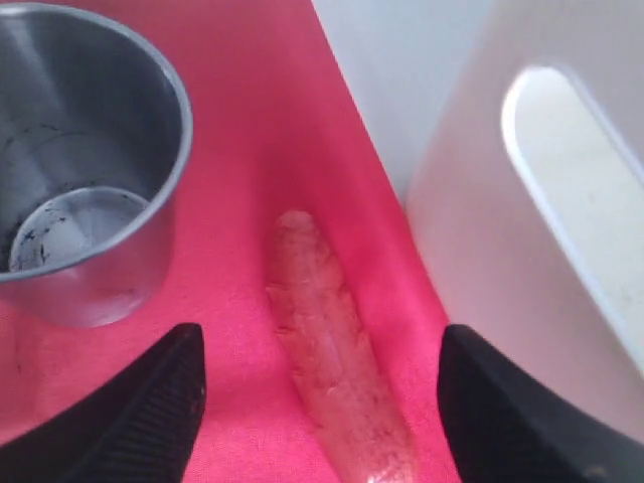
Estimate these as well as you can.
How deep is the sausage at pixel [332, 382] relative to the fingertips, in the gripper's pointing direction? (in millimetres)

~32 mm

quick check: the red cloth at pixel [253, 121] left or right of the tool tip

Left

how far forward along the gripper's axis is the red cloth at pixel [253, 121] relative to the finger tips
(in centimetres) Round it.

~12 cm

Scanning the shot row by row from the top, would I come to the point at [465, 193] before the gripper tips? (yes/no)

Yes

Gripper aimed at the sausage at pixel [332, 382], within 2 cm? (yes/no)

No

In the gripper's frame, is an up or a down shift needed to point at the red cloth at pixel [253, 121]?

Up

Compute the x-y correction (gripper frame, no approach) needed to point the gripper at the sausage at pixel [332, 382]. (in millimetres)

Right: 3 mm, then down: 32 mm

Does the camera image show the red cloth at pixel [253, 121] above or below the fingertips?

Above

